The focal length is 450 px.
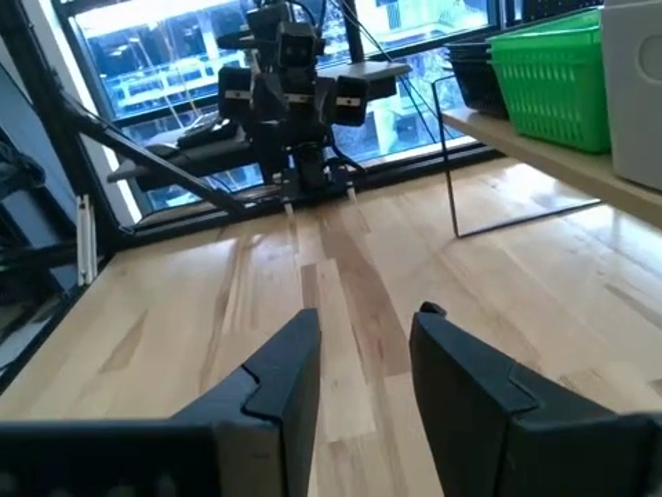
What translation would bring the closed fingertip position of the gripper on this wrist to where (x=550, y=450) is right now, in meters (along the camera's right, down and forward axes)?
(0.017, 0.005, -0.057)

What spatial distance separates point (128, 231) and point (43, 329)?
250 millimetres

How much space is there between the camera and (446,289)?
0.445 metres

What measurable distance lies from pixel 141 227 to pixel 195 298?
1.047 ft

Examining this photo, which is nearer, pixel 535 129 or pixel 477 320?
pixel 535 129

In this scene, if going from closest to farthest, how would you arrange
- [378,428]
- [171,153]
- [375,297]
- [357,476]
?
[357,476] < [378,428] < [375,297] < [171,153]

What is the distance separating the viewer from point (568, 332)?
355 millimetres

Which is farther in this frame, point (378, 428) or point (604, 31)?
point (378, 428)

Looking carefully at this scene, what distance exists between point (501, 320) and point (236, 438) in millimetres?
384

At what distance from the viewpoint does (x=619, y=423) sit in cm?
4.2

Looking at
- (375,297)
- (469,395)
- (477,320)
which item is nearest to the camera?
(469,395)

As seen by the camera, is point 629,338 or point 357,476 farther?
point 629,338

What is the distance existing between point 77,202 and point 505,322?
65.3 centimetres

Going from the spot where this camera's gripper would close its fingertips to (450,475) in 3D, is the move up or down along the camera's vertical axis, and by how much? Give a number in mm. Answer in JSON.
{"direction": "down", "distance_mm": 22}

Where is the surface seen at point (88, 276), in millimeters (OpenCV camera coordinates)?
(-362, 42, 658)

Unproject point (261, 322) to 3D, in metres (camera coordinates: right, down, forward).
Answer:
(-0.072, 0.076, 0.461)

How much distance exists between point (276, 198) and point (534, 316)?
476mm

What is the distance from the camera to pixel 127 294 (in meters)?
0.586

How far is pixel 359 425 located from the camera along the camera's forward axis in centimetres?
31.6

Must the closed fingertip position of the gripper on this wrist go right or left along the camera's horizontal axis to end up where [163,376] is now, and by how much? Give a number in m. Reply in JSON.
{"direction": "left", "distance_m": 0.165}

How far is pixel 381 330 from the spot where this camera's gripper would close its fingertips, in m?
0.306

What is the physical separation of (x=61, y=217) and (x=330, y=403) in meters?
0.858

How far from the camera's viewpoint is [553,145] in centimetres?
30.2

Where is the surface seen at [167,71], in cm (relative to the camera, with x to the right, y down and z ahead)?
(-86.9, -94.2, 234.9)

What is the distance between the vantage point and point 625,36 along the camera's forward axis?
198mm

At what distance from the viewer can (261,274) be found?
55.9cm

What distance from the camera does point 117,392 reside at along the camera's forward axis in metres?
0.402
